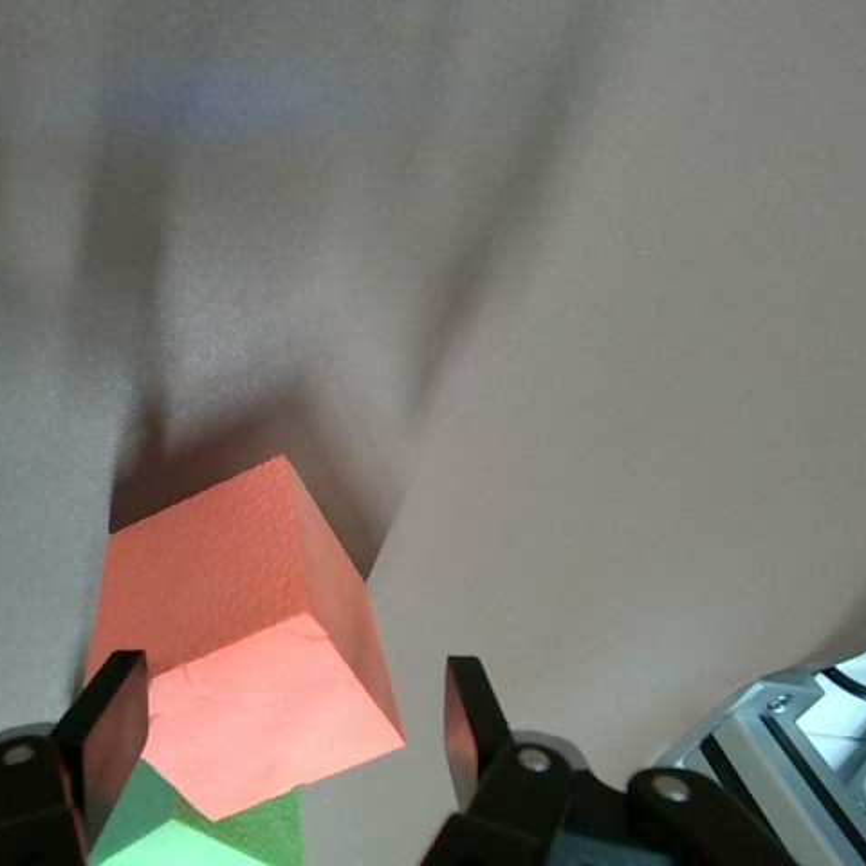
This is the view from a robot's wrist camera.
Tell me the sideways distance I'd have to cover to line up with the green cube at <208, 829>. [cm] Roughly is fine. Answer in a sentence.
The lateral move that lines the hand up with the green cube at <208, 829> is 3 centimeters left.
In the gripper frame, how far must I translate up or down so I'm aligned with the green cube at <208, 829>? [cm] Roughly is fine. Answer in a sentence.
According to the wrist camera, the green cube at <208, 829> sits relative to the claw's center line at 5 centimeters down.
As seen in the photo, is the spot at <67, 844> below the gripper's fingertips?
Yes.
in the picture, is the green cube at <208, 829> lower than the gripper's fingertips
Yes.
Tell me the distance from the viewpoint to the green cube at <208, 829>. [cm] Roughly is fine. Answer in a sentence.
The distance from the camera to the green cube at <208, 829> is 20 centimeters.
